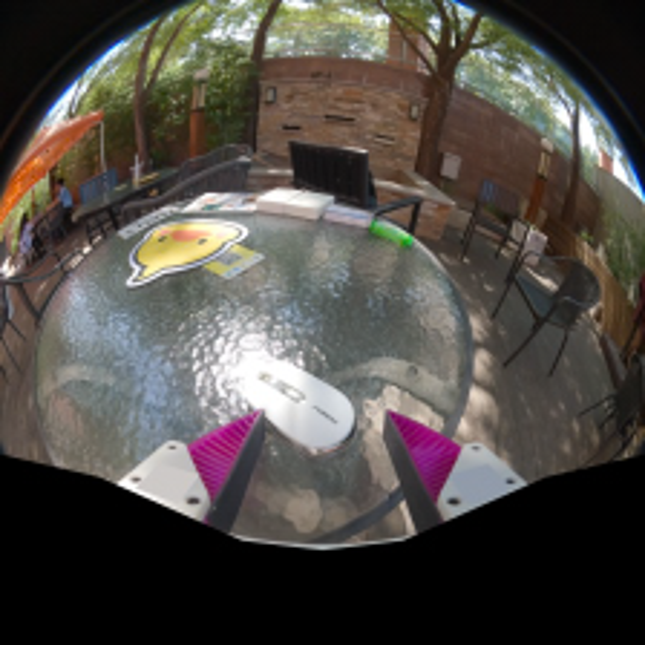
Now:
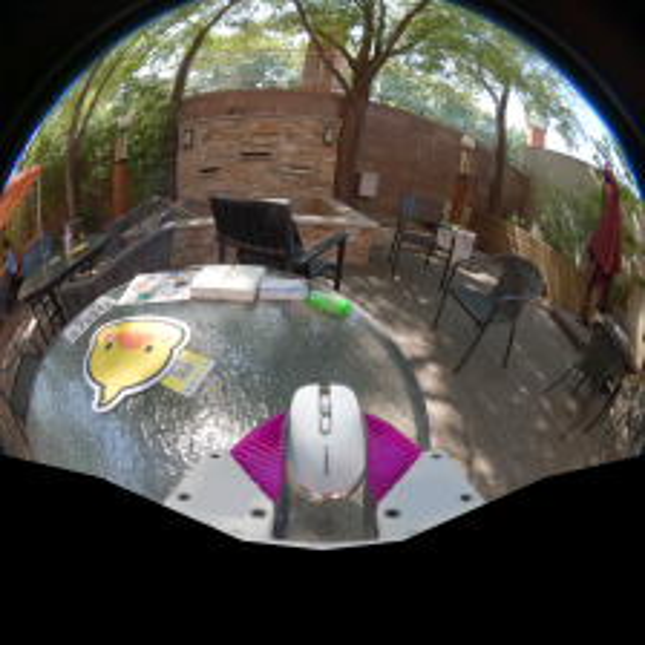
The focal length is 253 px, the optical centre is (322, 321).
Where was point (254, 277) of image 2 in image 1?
[322, 201]
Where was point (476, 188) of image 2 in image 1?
[553, 194]
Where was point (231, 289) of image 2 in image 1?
[297, 206]
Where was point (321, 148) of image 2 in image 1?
[405, 122]
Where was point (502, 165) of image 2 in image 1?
[577, 178]
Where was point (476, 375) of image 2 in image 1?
[523, 375]
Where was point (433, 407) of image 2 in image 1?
[475, 394]
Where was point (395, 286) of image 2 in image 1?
[464, 268]
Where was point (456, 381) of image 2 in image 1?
[503, 374]
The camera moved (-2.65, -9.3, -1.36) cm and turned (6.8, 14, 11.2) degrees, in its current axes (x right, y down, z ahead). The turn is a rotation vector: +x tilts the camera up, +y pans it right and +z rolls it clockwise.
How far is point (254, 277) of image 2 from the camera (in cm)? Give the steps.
Match in image 1: (322, 201)
Lens distortion: too large to triangulate
Depth ≈ 55.2 cm
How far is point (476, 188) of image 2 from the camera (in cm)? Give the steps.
Match in image 1: (553, 194)
Lens distortion: too large to triangulate
Depth ≈ 434.0 cm
